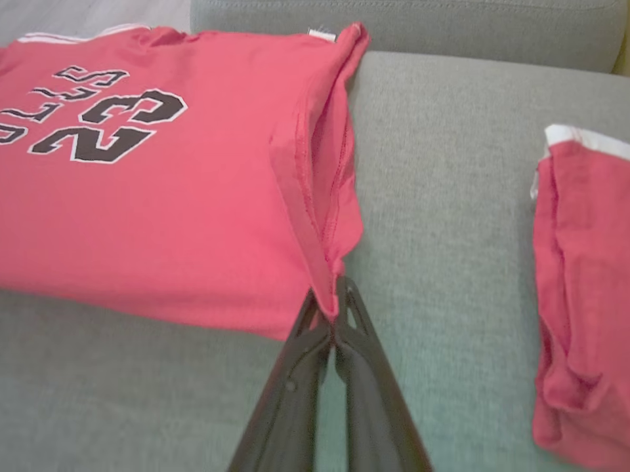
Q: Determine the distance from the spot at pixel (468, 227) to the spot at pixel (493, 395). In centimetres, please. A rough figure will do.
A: 9 centimetres.
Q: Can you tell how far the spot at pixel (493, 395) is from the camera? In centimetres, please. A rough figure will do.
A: 14 centimetres.
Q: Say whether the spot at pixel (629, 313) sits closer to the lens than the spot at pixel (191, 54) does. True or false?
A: True.
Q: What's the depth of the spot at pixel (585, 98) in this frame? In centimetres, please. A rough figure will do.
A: 24 centimetres.
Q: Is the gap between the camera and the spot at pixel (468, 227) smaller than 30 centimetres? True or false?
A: True.
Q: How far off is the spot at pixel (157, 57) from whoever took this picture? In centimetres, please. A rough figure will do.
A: 29 centimetres.
